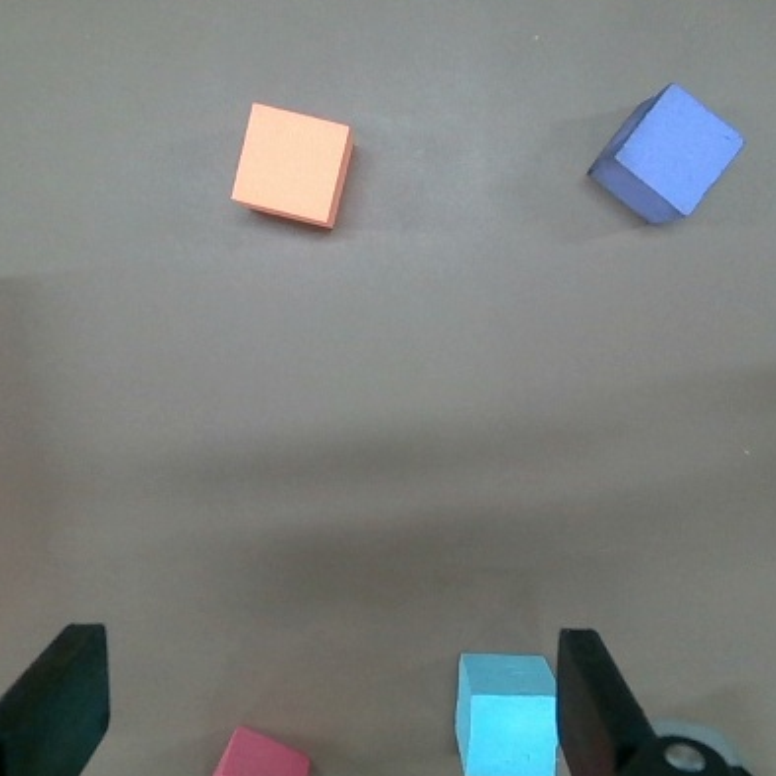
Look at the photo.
tcp to the blue block at pixel (674, 146) along the approach axis, how far
Give it in inches. Number only.
12.0

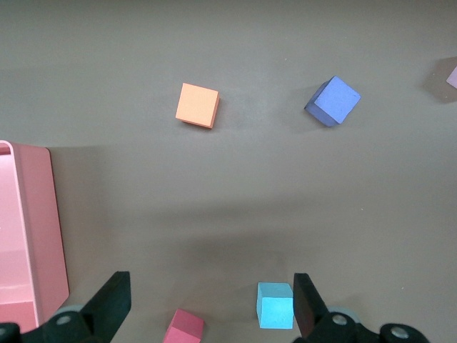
tcp to the blue block at pixel (335, 99) along the approach axis, how far
Give it in inches. Number only.
12.1

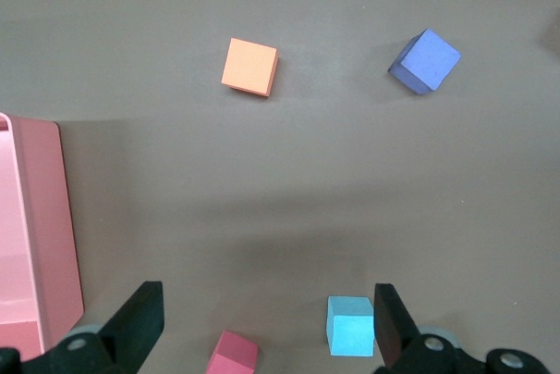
tcp to the blue block at pixel (429, 58) along the approach axis, how far
Give it in inches. Number only.
12.1

